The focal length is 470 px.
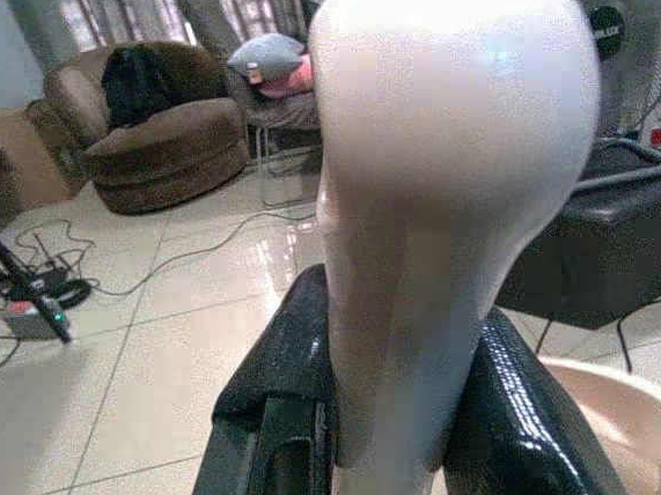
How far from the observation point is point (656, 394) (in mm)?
473

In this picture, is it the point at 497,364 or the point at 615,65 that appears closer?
the point at 497,364

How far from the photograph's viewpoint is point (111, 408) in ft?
3.608

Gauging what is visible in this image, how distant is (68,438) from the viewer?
1.047 meters

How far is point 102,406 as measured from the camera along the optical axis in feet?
3.649

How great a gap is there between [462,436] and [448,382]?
0.038ft

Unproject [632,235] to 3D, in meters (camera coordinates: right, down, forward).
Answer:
(0.607, -0.024, 0.927)

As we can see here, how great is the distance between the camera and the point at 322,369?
0.213 feet

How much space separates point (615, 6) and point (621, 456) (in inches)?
31.39

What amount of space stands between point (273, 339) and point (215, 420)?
1.4cm

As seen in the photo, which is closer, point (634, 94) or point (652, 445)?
point (652, 445)

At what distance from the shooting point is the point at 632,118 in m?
0.959

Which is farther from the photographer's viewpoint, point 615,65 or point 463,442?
point 615,65

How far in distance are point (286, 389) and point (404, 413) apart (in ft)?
0.055

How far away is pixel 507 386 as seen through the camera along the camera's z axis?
59 millimetres

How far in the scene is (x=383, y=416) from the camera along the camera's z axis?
0.065 meters

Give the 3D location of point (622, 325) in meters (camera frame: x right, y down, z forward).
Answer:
(0.651, 0.174, 1.027)

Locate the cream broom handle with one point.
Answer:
(432,209)
